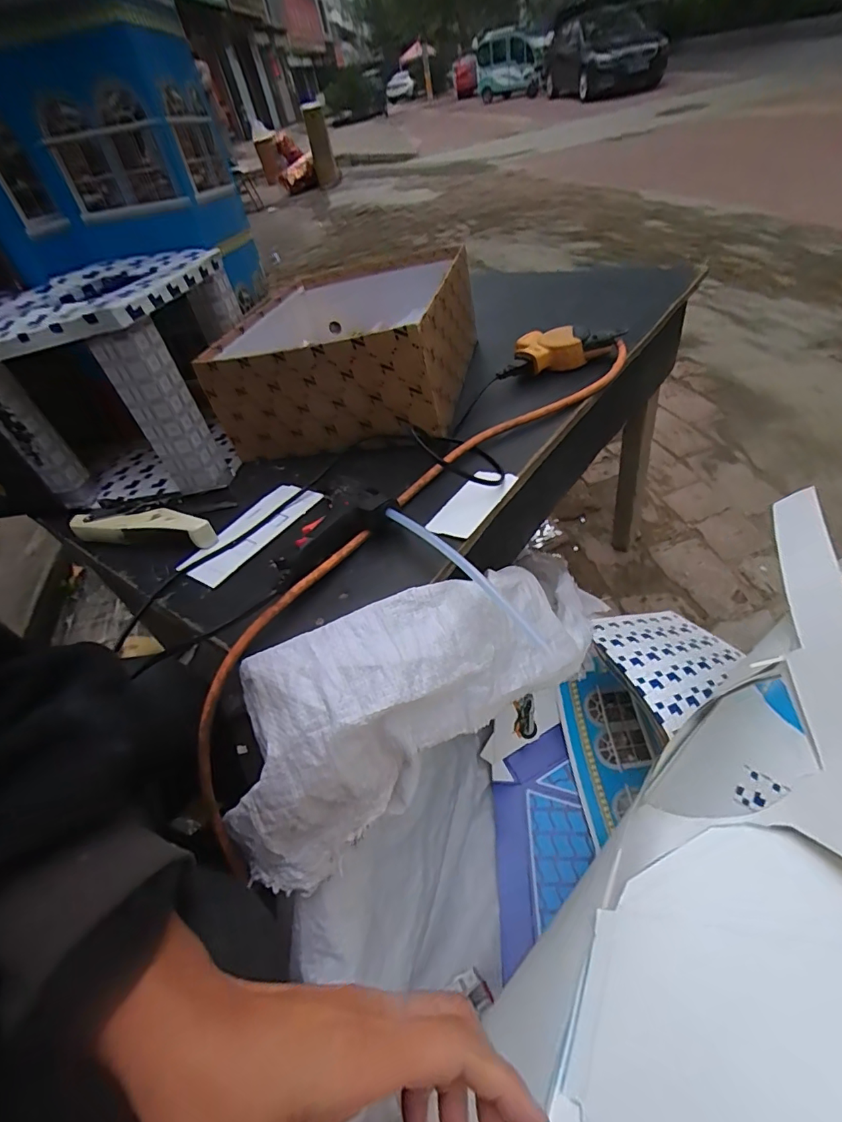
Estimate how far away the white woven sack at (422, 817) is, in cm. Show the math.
Edges: (422, 586), (419, 990)
Actual size ≈ 29.8 cm
Apparent size = √((422 − 419)² + (990 − 586)²) = 404 px
Focal length ≈ 490 px
Depth = focal length × actual size ÷ apparent size = 490 × 29.8 ÷ 404 = 36.1 cm
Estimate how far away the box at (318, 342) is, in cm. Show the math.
Edges: (205, 395), (476, 333)
Actual size ≈ 34.3 cm
Apparent size = √((476 − 205)² + (395 − 333)²) = 278 px
Depth = focal length × actual size ÷ apparent size = 490 × 34.3 ÷ 278 = 60.5 cm
